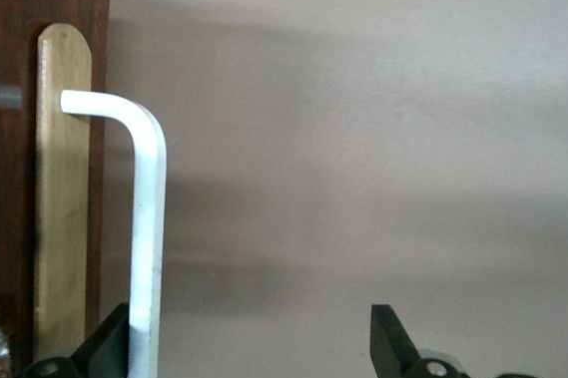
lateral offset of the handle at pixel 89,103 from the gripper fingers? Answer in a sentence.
The lateral offset of the handle at pixel 89,103 from the gripper fingertips is 5.4 centimetres to the left.
